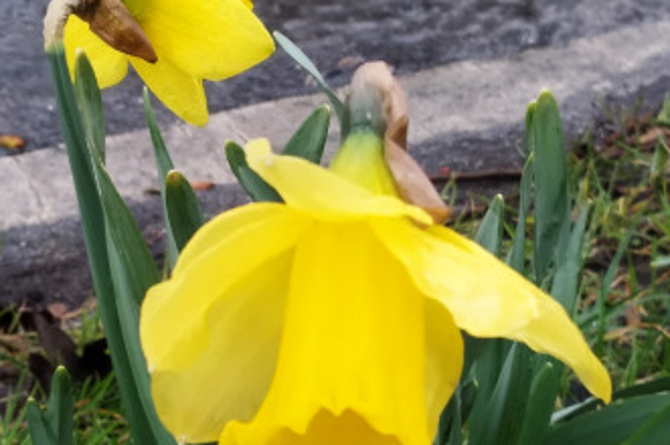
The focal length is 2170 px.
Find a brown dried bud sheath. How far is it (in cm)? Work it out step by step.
Location: (393, 126)
Edge pixels: (361, 65), (438, 221)
Size in the image = √((438 − 361)² + (221 − 65)²) = 174 px
Real size ≈ 3.0 cm
Depth = focal length × real size / size in the image = 2170 × 3.0 / 174 = 37.4 cm
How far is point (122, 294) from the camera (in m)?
0.454
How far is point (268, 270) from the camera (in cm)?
37.4
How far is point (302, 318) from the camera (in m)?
0.367
